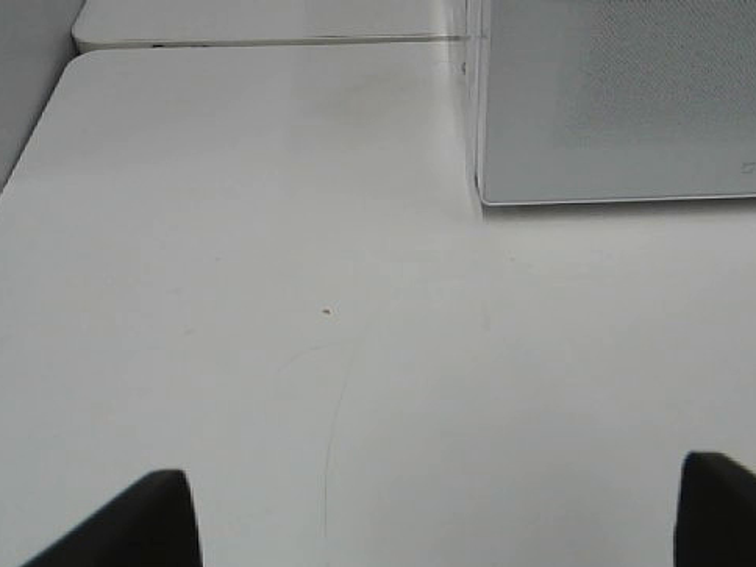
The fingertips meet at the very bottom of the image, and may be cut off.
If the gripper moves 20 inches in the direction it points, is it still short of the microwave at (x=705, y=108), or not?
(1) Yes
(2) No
2
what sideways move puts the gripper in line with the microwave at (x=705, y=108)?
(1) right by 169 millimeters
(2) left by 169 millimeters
1
